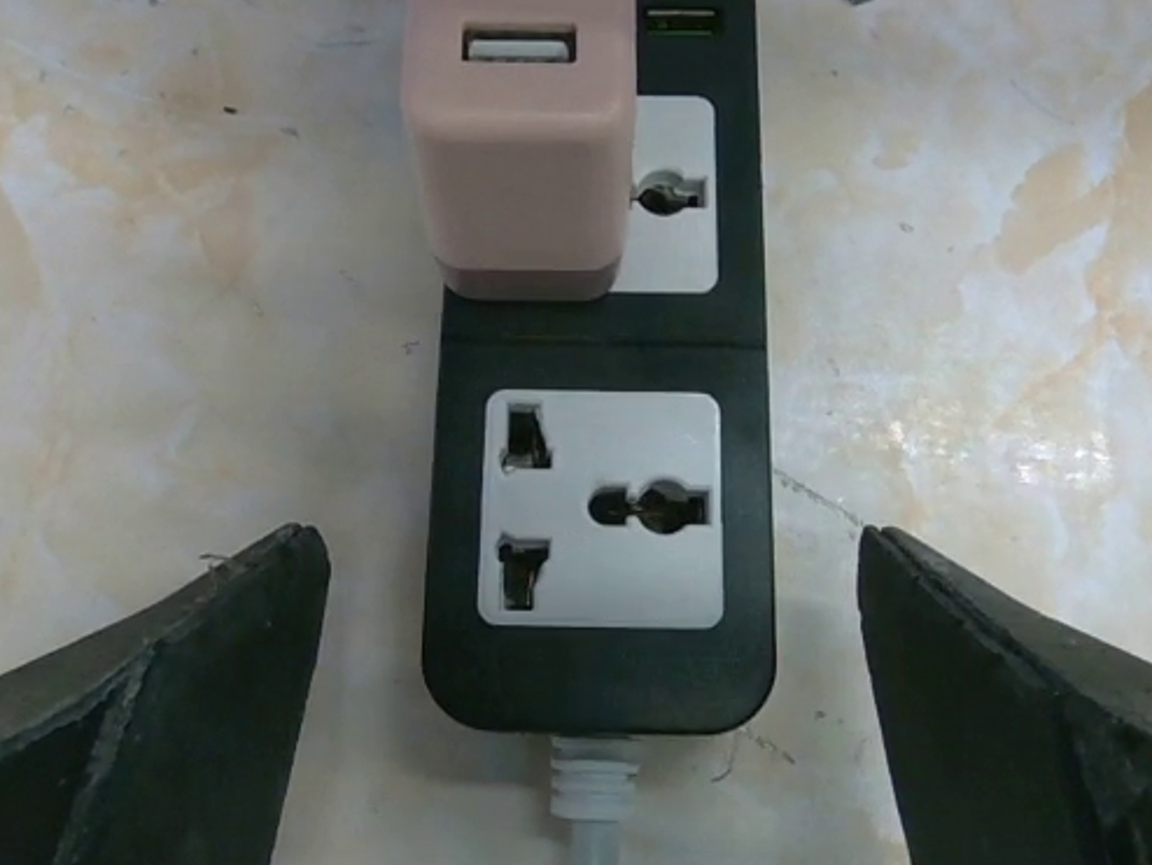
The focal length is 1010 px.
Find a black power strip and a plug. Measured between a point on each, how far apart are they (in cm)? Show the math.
Black power strip: pixel (518, 679), depth ≈ 13.6 cm
Plug: pixel (518, 80), depth ≈ 10.8 cm
Difference across the image ≈ 7.1 cm
Depth difference = 13.6 - 10.8 = 2.8 cm
Distance = √(difference across the image² + depth difference²) = √(7.1² + 2.8²) = 7.6 cm
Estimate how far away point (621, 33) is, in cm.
11.1
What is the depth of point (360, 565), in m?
0.171
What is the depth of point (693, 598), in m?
0.139
